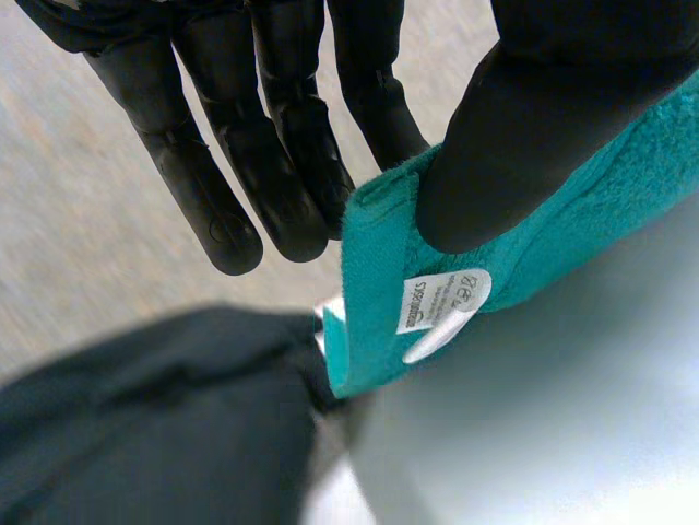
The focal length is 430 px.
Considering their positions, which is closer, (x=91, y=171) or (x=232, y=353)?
(x=232, y=353)

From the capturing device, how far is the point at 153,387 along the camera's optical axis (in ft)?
1.264

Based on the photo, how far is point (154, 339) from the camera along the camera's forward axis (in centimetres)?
42.6

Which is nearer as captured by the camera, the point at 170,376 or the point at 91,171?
the point at 170,376

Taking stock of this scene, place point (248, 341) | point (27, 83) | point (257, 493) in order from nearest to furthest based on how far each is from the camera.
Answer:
point (257, 493)
point (248, 341)
point (27, 83)

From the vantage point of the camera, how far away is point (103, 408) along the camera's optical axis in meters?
0.374

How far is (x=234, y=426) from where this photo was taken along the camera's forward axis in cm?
34.0

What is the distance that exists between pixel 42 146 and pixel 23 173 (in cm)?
4.4

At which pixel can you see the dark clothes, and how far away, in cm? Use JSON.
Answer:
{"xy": [143, 428], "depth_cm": 35.9}

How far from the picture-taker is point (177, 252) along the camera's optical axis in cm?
65.1

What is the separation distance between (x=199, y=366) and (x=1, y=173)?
1.398ft

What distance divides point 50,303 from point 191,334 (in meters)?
0.317

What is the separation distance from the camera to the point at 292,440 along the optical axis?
342 millimetres

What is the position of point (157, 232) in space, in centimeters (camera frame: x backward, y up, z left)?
(-63.9, 5.0, 28.8)

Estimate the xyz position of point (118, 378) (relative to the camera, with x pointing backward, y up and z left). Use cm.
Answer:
(-38.9, -10.3, 21.2)

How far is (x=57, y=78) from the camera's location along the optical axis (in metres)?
0.572

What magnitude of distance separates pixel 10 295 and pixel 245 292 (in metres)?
0.316

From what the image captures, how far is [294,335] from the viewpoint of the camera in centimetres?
42.6
